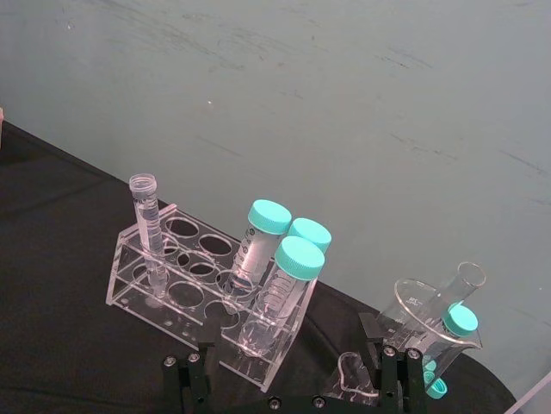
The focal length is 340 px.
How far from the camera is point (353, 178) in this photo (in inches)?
28.90

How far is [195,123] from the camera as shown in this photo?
0.795 m

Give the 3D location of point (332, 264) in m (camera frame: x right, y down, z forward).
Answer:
(0.142, 0.137, 0.825)

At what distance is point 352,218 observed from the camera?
0.767 m

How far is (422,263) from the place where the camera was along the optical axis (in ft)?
2.482

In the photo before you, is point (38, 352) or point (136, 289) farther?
point (136, 289)

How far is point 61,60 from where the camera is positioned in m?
0.834

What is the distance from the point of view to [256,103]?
0.739 meters

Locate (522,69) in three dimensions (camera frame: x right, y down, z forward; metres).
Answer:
(0.429, -0.239, 0.581)

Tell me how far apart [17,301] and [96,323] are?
0.061 meters

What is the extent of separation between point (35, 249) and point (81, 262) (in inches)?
1.64

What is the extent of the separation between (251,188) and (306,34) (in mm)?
351

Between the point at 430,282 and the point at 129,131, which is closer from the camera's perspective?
the point at 430,282

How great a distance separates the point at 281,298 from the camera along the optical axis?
0.252 m

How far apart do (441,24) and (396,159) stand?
0.249 metres

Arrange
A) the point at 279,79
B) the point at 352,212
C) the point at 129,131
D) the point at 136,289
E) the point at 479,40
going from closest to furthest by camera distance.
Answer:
the point at 136,289 → the point at 479,40 → the point at 279,79 → the point at 352,212 → the point at 129,131

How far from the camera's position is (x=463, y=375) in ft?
1.151

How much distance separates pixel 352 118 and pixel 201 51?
359 millimetres

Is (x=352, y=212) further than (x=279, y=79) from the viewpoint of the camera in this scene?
Yes

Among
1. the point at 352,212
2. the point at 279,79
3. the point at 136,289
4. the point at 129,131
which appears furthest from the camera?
the point at 129,131

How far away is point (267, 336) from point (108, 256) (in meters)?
0.184

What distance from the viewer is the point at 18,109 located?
3.040 feet

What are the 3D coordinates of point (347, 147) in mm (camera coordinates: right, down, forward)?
(154, -128, 714)
